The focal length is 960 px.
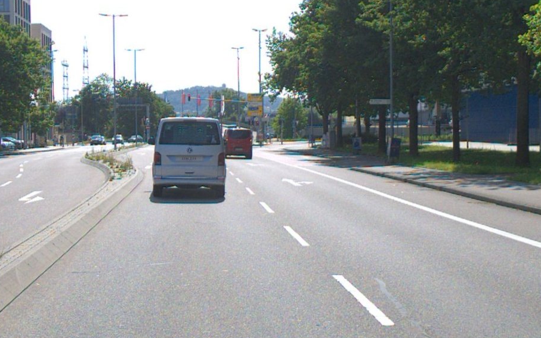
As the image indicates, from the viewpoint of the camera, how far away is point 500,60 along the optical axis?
45601 millimetres

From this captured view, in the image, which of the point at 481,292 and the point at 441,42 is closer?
the point at 481,292

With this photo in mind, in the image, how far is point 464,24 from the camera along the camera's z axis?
40509mm

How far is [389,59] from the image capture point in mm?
49399

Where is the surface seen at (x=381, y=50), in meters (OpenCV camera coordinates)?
(6.43, -6.58, 56.29)

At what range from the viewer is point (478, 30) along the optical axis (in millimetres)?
41102

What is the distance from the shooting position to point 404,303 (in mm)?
9124

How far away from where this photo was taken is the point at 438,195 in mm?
25725

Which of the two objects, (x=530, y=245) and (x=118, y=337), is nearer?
(x=118, y=337)

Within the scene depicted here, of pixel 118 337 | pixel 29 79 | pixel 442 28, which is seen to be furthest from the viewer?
pixel 29 79

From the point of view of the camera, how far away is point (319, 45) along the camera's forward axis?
5933 centimetres

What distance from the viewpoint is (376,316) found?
851 centimetres

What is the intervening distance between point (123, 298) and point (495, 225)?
9907 mm

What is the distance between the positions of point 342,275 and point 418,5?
31.8 m

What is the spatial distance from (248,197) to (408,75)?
26658 mm

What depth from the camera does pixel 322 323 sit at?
8.17m

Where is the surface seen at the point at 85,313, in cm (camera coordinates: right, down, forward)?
(-161, 121, 836)

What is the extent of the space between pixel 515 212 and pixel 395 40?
101ft

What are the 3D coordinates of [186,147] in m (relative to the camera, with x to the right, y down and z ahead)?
(-2.02, -0.49, 23.20)

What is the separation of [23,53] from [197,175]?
186ft

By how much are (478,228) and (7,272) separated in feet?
31.5

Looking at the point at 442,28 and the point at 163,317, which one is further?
the point at 442,28

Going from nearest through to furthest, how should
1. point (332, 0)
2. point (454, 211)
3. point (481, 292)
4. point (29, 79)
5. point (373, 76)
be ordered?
point (481, 292) → point (454, 211) → point (332, 0) → point (373, 76) → point (29, 79)
